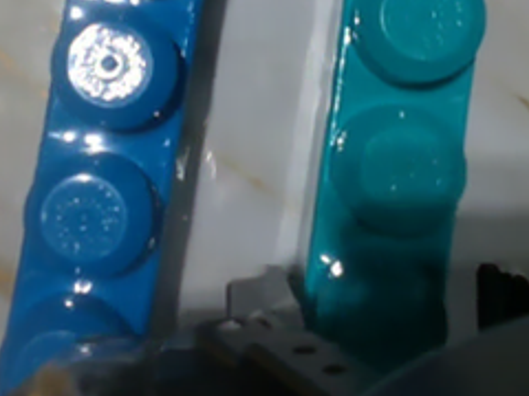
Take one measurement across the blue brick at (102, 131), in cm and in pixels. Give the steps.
True size ≈ 3.0 cm
Edge pixels: (46, 122), (179, 145)
Size in pixels = √((179 - 46)² + (145 - 122)²) = 135 px
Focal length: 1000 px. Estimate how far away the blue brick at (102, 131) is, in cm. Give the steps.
Depth = focal length · true size / size in pixels = 1000 · 3.0 / 135 = 22.2 cm
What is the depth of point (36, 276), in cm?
22.1
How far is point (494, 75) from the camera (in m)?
0.26
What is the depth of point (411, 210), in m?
0.20
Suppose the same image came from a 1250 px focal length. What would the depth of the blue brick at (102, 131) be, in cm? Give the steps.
Depth = focal length · true size / size in pixels = 1250 · 3.0 / 135 = 27.8 cm
